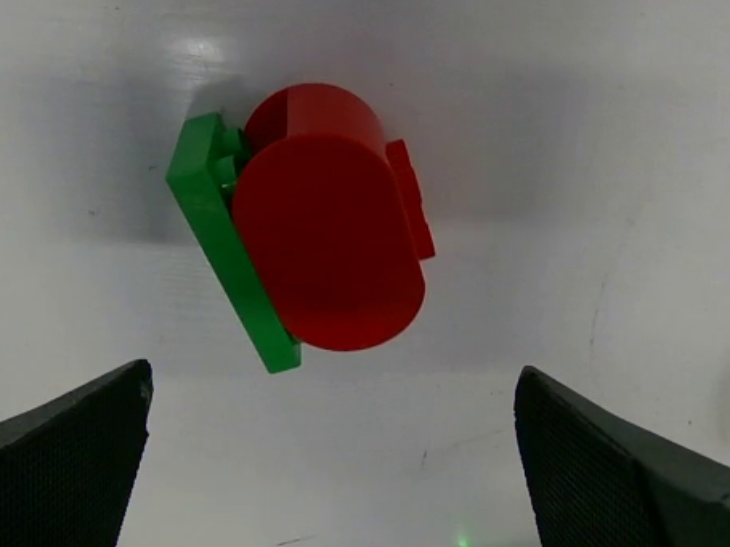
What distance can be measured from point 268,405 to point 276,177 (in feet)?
0.371

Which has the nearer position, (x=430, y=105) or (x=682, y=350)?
(x=430, y=105)

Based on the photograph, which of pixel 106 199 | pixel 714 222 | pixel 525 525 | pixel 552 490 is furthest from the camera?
pixel 525 525

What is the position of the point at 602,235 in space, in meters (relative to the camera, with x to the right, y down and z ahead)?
(0.073, -0.012, 0.193)

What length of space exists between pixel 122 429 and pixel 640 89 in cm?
15.2

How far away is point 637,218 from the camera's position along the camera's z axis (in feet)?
0.625

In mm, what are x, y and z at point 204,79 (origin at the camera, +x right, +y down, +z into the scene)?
(-39, -48, 155)

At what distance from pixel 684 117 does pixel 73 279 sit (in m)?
0.180

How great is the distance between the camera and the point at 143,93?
0.512ft

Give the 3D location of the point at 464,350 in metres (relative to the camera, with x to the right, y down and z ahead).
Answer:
(0.034, 0.027, 0.217)

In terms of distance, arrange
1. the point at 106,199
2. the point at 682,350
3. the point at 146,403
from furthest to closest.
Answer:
the point at 682,350
the point at 106,199
the point at 146,403

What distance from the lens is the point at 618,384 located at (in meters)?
0.234

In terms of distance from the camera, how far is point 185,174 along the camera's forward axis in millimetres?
135

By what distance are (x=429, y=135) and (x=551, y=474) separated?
0.092m

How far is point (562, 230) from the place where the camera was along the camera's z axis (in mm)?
191

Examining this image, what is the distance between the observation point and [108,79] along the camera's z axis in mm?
153

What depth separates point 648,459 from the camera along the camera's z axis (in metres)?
0.089

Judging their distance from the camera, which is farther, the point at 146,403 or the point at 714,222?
the point at 714,222

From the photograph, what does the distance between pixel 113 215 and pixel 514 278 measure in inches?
4.79

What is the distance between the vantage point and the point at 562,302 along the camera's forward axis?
208mm

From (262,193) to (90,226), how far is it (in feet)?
0.222

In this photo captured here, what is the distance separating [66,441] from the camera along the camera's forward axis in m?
0.104

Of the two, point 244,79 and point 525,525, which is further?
point 525,525
